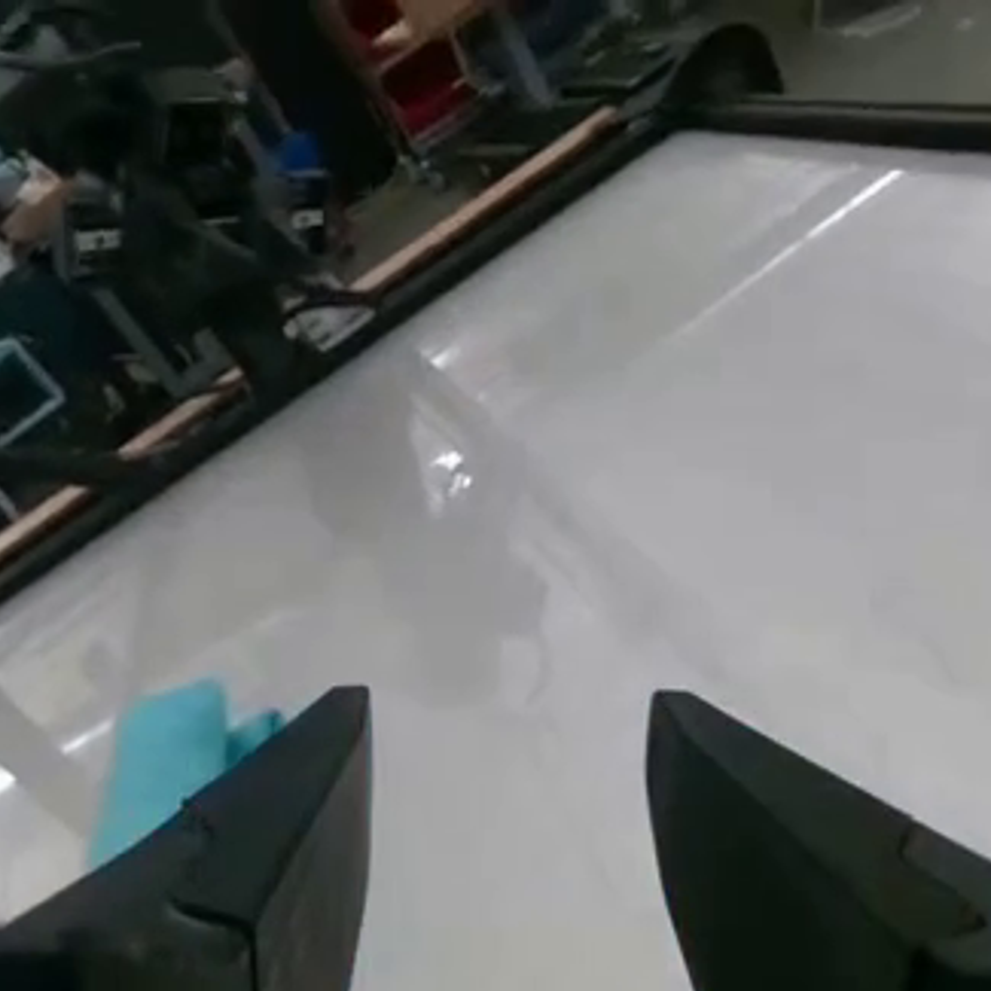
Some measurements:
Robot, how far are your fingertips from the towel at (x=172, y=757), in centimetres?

Approximately 31.7 centimetres

